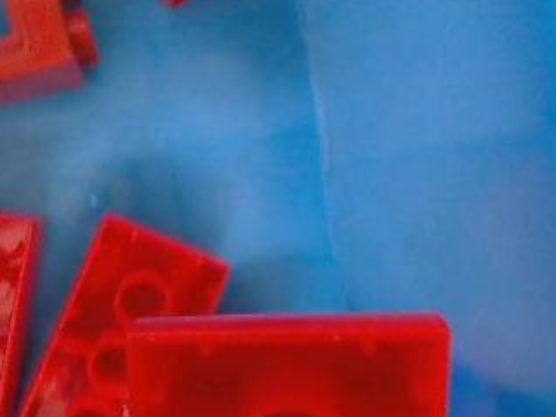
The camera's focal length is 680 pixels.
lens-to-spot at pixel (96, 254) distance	15.5cm
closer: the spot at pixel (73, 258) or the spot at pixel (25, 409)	The spot at pixel (25, 409)
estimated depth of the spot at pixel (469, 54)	10.8cm
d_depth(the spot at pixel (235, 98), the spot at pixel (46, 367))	2.8cm
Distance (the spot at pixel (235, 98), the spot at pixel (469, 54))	8.4cm
